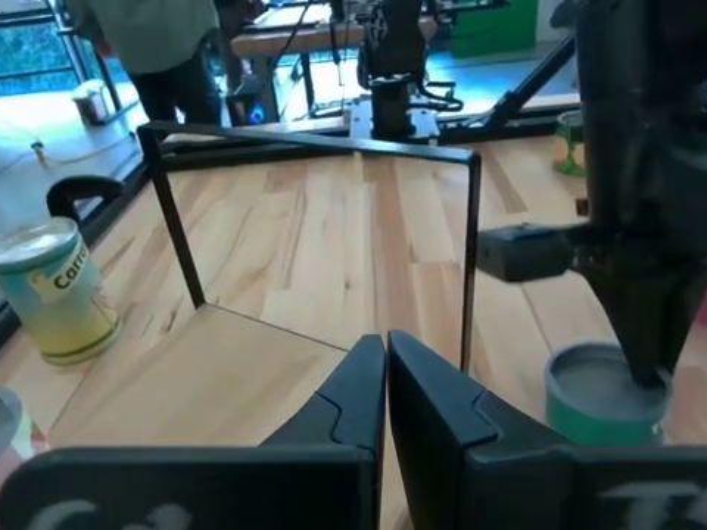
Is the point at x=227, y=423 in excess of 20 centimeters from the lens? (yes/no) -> yes
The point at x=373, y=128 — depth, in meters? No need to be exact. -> 0.70 meters
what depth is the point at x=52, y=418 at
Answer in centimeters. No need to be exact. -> 33 centimeters
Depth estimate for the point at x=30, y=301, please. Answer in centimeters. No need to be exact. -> 34 centimeters
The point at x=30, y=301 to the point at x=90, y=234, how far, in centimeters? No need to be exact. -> 22 centimeters
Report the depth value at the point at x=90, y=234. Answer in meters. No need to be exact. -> 0.55 meters
